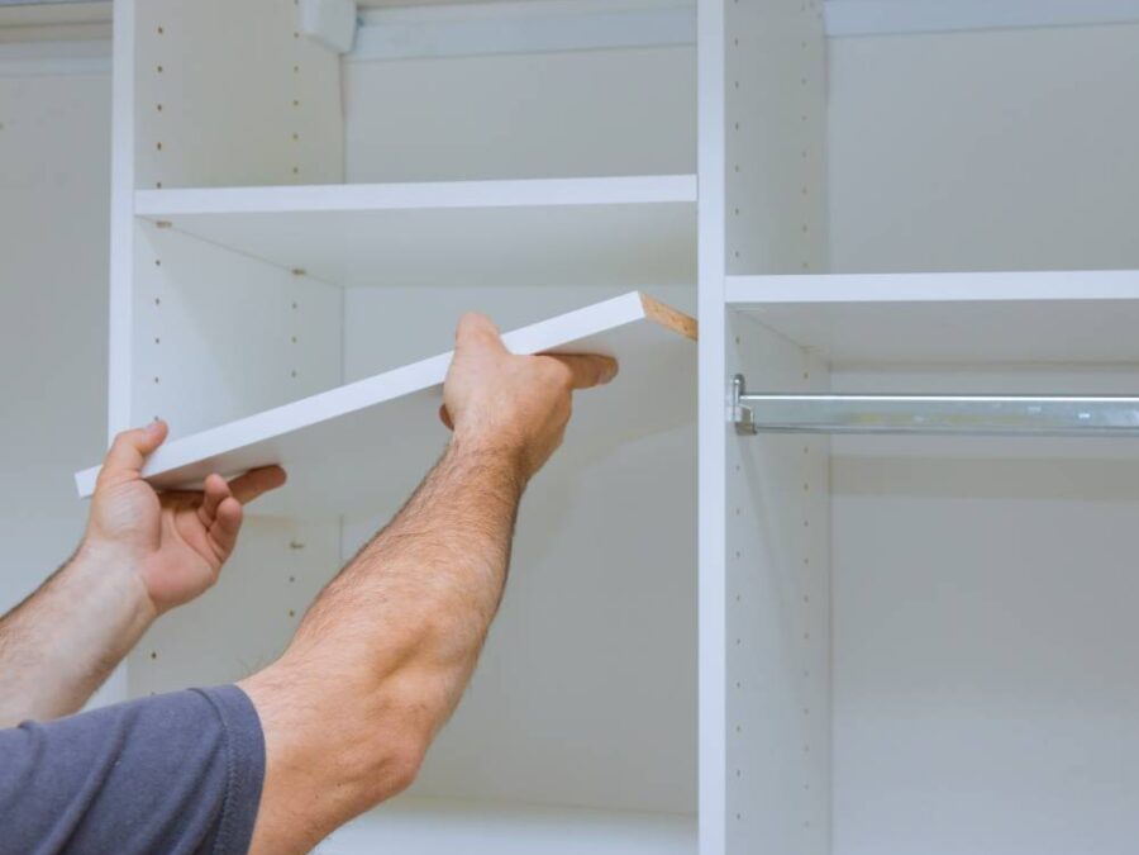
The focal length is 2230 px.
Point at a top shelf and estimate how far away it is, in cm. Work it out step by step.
Pixel: (449, 228)
Opposite edges: (138, 217), (692, 233)
Apparent size = √((692 − 138)² + (233 − 217)²) = 554 px
Physical size ≈ 42.5 cm
Distance from the camera = focal length × physical size / apparent size = 2230 × 42.5 / 554 = 171.1 cm
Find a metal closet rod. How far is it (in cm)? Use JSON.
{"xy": [989, 416], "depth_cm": 159.9}
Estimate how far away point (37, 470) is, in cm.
209.6
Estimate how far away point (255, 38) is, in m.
1.841
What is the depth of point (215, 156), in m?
1.773
